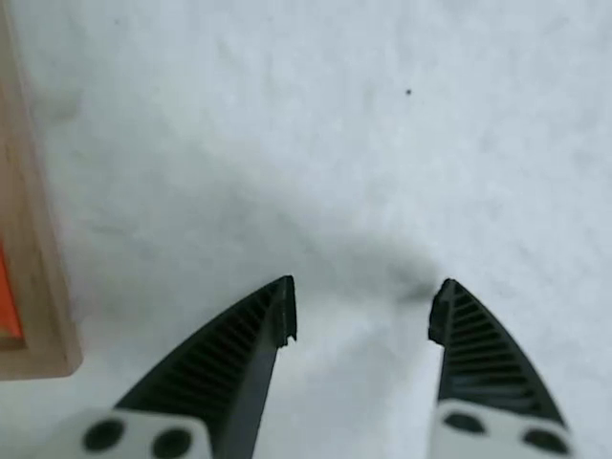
Can you estimate how far point (557, 38) is from point (306, 300) (cm)? Digits only. -> 9.7
Estimate how far from the lens point (251, 59) is. Give it in cm. Digits only. -> 10.8
Point (551, 372) and point (51, 147): which of them is farther from the lens? -> point (551, 372)
Estimate how far from the lens point (69, 32) is. Give it in cm. Digits only. -> 10.3
depth from camera for point (306, 300)
Give it in cm. Digits only. -> 12.8
What's the as-the-crow-flies distance from point (251, 59) to point (551, 372) (cm)? Digits only. -> 13.3
